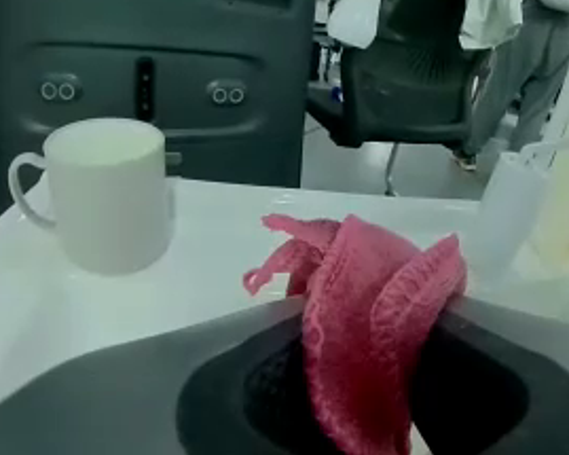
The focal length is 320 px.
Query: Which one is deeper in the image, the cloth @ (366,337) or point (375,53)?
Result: Point (375,53).
